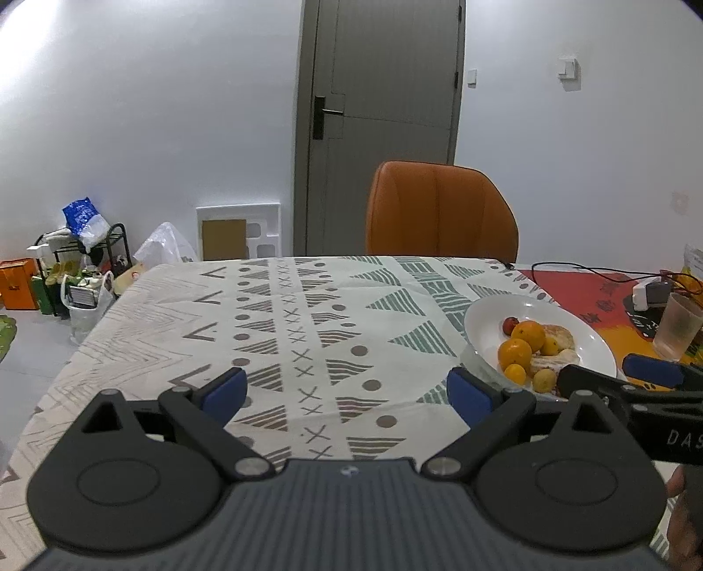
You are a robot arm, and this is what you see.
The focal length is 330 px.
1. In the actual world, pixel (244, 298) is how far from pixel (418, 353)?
~24.6 cm
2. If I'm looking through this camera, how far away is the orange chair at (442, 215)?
About 86.9 cm.
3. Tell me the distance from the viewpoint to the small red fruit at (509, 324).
Roughly 38.5 cm.
